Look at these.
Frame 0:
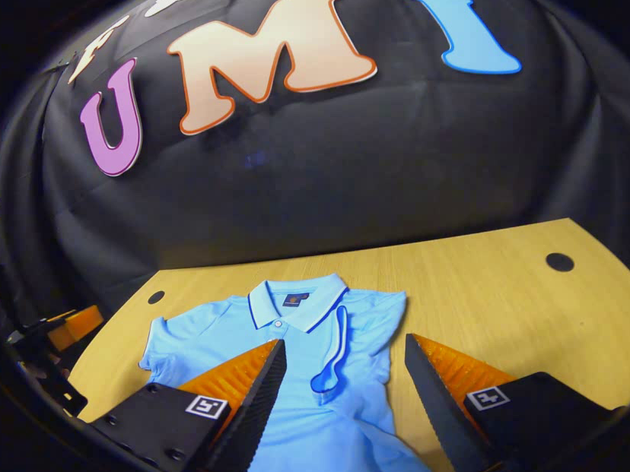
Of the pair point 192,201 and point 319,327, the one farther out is point 192,201.
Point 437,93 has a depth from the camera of 292 millimeters.
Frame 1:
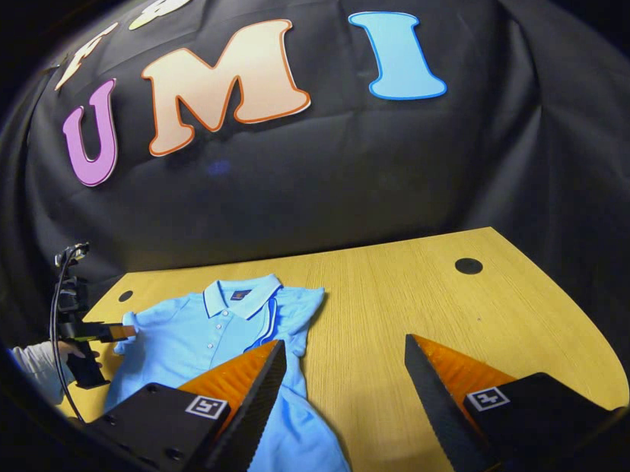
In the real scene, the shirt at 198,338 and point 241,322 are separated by 90 millimeters, point to point.
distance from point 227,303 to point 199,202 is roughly 255 millimeters
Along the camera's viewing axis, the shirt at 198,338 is 355 millimeters out.
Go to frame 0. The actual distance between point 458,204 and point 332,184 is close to 237 millimeters.
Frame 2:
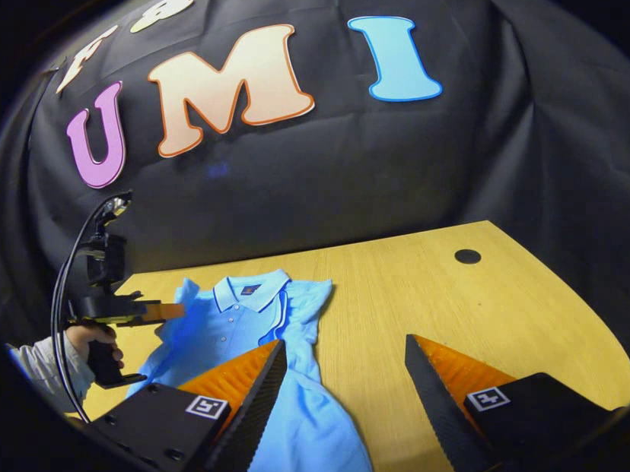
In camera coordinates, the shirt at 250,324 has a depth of 382 millimeters.
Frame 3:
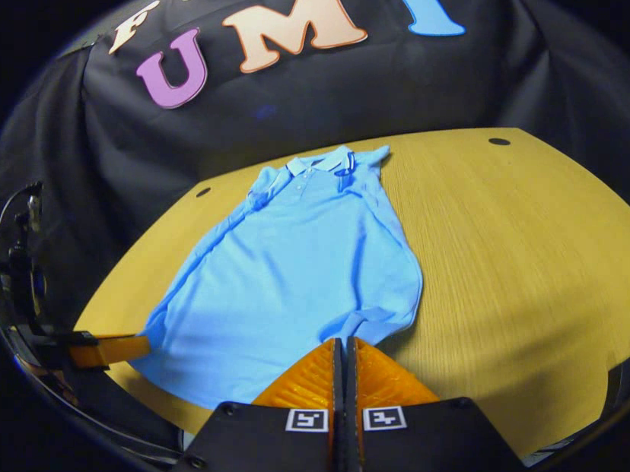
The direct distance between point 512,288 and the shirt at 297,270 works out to 243 millimeters.
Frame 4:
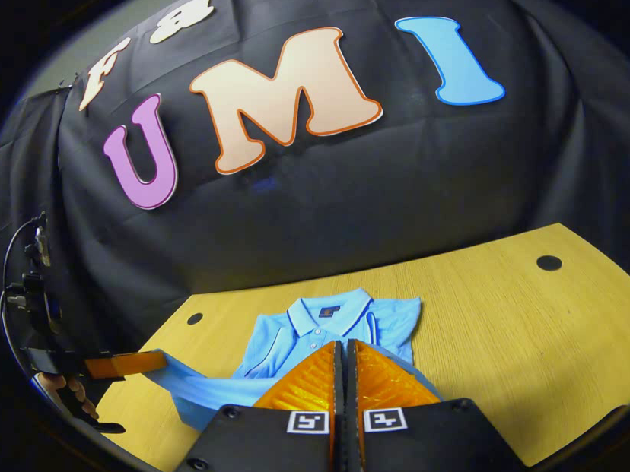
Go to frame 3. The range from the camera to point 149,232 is 656 millimeters.
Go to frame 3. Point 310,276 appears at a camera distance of 280 millimeters.
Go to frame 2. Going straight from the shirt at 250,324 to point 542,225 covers 910 millimeters.
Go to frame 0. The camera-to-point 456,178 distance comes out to 364 millimeters.
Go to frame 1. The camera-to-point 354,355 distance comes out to 288 millimeters.
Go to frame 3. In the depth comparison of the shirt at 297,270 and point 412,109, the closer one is the shirt at 297,270.
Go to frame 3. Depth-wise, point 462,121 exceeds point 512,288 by 372 millimeters.
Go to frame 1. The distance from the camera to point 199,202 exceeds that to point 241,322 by 116 millimeters.
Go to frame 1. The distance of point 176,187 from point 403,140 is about 503 millimeters.
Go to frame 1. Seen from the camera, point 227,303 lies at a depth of 441 millimeters.
